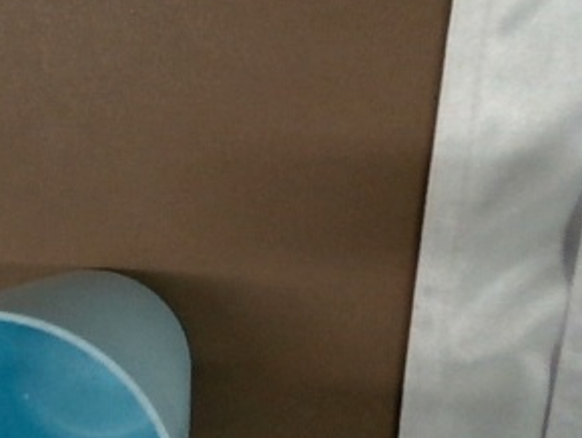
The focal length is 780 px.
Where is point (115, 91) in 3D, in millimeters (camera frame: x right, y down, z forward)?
(-50, -36, 220)

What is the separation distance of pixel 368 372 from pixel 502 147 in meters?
0.076

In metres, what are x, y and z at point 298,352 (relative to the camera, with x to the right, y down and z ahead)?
(0.002, 0.039, 0.231)

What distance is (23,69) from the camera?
219 mm

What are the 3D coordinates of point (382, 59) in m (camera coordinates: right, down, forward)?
(0.025, -0.045, 0.218)

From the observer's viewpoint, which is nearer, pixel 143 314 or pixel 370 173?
pixel 143 314

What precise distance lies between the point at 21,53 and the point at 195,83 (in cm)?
5.0

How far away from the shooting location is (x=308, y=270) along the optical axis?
0.744ft

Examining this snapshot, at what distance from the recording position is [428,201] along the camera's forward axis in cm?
22.2

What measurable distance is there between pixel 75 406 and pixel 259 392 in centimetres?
5.6

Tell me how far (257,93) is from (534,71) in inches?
3.04

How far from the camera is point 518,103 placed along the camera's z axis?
0.714 ft

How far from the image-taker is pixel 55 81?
21.9 centimetres

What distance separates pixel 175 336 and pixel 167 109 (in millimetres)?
64

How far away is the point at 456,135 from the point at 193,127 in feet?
0.244

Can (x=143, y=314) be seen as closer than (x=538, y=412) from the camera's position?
Yes

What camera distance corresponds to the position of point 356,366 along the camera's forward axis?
0.231 metres

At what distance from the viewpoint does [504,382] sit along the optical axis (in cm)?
22.9

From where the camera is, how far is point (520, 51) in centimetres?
21.6

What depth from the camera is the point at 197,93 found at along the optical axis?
8.65 inches
